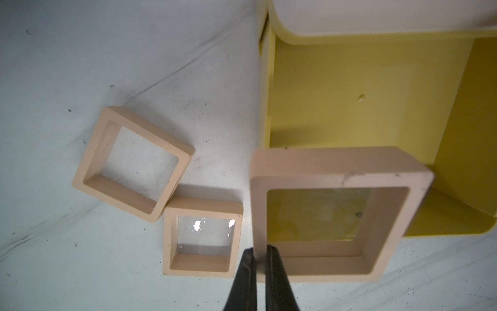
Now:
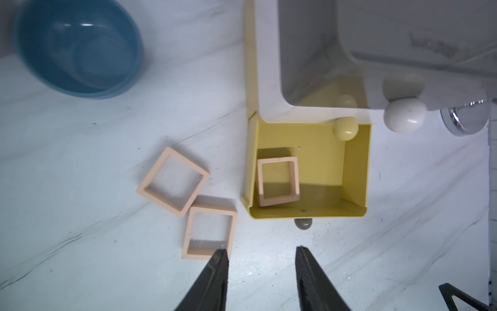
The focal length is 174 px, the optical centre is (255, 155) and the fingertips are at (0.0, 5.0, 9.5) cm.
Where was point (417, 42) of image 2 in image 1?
out of view
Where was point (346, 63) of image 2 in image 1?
out of view
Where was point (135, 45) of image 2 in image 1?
out of view
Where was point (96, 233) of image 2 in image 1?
[48, 235]
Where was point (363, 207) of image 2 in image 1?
[488, 217]
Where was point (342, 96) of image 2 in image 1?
out of view
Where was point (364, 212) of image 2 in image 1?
[489, 225]
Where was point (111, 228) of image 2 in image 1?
[66, 229]
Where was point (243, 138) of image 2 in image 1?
[251, 83]
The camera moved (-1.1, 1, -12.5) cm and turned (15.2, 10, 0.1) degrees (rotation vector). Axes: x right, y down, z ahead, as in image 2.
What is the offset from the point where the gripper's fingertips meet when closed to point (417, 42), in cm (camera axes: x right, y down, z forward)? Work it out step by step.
In image 1: out of view, so can't triangulate
Estimated depth ≈ 8.9 cm
Right of the camera ≈ 8.3 cm
Down from the camera ≈ -5.5 cm
From the fingertips = (right, down, depth) − fingertips = (8.3, -5.5, 8.9) − (0.0, 5.0, 9.5) = (8.3, -10.5, -0.6) cm
Would closing now pinch that exact spot? no
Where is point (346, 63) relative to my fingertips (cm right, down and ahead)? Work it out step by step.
In image 1: out of view, so can't triangulate
Estimated depth ≈ 8.4 cm
Right of the camera ≈ 4.4 cm
Down from the camera ≈ -4.2 cm
From the fingertips = (right, down, depth) − fingertips = (4.4, -4.2, 8.4) − (0.0, 5.0, 9.5) = (4.4, -9.2, -1.1) cm
Would closing now pinch that exact spot? no
